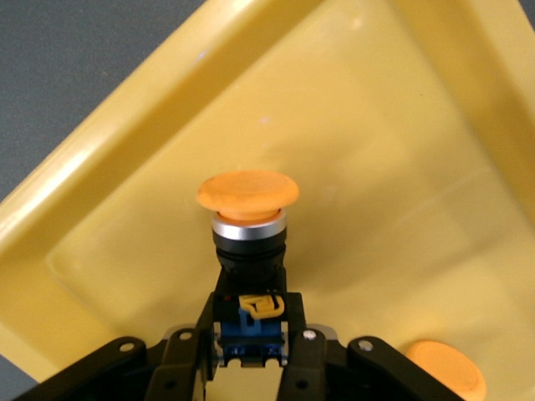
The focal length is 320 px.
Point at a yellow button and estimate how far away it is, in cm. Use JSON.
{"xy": [240, 195], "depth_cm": 11.0}
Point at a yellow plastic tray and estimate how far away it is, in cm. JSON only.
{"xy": [394, 104], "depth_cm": 15.3}
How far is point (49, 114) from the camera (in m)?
0.15
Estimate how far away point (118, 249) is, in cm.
17.2
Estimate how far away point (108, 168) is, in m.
0.14
